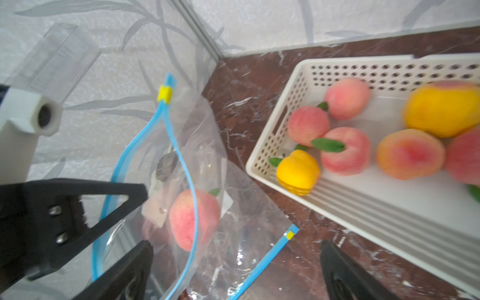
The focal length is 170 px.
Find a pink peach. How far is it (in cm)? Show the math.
Position in the image: (347, 163)
Edge pixels: (344, 175), (347, 127)
Size in pixels = sqrt((347 - 344)^2 + (175 - 127)^2) = 48 px
True size ≈ 7.2 cm
Depth = focal length * true size / size in pixels = 170 * 7.2 / 48 = 25.5 cm
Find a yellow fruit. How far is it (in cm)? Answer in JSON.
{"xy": [297, 170], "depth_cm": 28.9}
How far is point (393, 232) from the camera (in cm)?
24.7
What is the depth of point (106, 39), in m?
0.48
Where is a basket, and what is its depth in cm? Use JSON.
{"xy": [419, 217], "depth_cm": 24.0}
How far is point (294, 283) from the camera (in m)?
0.29
